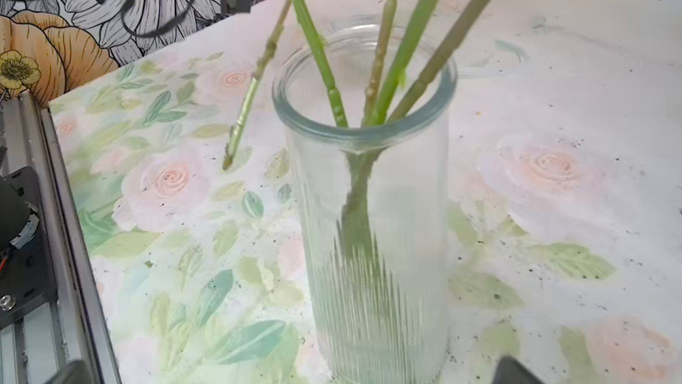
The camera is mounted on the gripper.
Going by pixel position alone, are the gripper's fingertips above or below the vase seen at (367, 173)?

Below.

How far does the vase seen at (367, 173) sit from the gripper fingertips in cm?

7 cm.

